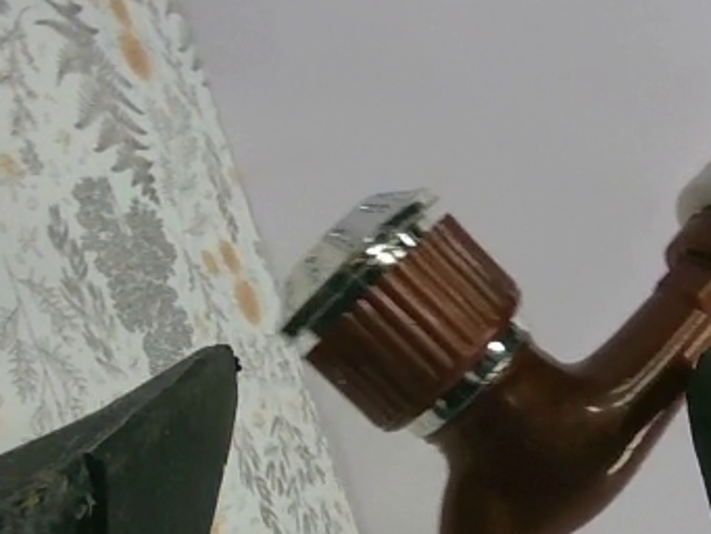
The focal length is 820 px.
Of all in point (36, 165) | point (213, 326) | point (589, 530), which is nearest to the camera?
point (36, 165)

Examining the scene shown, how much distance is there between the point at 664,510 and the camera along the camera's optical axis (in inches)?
26.15

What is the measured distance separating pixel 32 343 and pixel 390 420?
0.352m

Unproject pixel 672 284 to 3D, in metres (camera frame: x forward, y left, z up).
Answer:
(0.150, -0.061, -0.003)

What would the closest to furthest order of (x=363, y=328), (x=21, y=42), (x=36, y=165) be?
(x=363, y=328), (x=36, y=165), (x=21, y=42)

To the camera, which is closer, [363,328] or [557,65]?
[363,328]

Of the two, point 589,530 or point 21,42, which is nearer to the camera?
point 21,42

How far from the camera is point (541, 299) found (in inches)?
27.56

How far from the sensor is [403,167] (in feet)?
2.424

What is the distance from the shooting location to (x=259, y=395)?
0.657 m

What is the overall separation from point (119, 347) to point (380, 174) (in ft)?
1.032

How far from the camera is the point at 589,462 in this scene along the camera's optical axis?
0.441 ft

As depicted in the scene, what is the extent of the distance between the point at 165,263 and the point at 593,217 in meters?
0.351

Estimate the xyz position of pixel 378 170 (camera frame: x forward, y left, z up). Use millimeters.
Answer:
(745, -22, 88)

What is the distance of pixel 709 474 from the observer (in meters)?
0.130

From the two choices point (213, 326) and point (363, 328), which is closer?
point (363, 328)

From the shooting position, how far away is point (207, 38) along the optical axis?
0.796 meters

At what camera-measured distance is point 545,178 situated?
70.1 cm

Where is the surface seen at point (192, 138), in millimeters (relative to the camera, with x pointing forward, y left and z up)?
(719, 135, 109)

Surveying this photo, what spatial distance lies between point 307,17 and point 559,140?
26.1 cm

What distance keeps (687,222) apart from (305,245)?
61.5 cm

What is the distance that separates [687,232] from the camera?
155 mm

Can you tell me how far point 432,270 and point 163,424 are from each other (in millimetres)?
45
